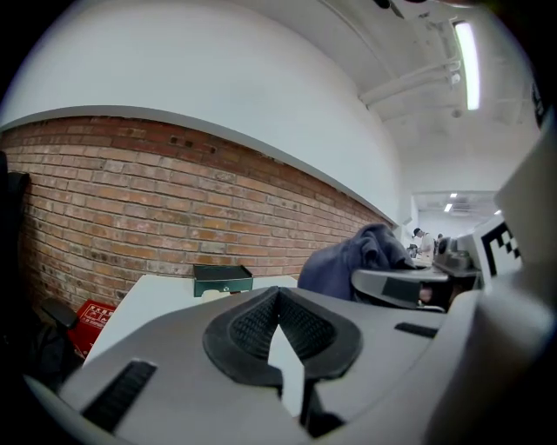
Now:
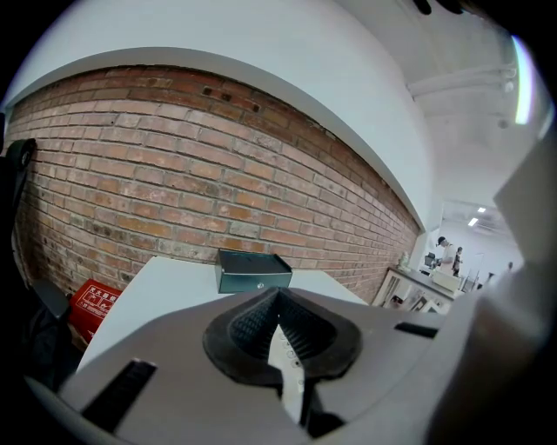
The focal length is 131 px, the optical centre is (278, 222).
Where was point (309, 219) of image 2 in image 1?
[267, 233]
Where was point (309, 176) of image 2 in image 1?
[262, 198]
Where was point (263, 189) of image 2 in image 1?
[224, 214]
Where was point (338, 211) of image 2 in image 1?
[294, 223]
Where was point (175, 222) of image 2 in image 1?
[158, 246]
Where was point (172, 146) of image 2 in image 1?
[151, 187]
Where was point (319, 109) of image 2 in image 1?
[261, 145]
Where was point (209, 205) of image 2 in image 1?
[183, 231]
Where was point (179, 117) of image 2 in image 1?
[154, 164]
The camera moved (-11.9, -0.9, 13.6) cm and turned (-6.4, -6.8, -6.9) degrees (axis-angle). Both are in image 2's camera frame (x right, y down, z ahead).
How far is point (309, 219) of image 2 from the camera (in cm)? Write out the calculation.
Same point in image 1: (267, 233)
Lens distortion: small
Corrected for the turn = (267, 233) rotated by (6.4, 6.8, 6.9) degrees = (282, 218)
Parallax in x = 282 - 309 = -27 px
Pixels from centre = 282 - 278 = 4 px
Depth = (focal length * move right - pixels from centre * move ahead) / parallax = (131 * (-11.9) - 4 * 13.6) / (-27) = (-1558.9 - 54.4) / (-27) = -1613.3 / (-27) = 59.8 cm
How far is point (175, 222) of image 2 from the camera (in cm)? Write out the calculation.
Same point in image 1: (158, 246)
Lens distortion: too large to triangulate
Depth by eye ≈ 38.4 cm
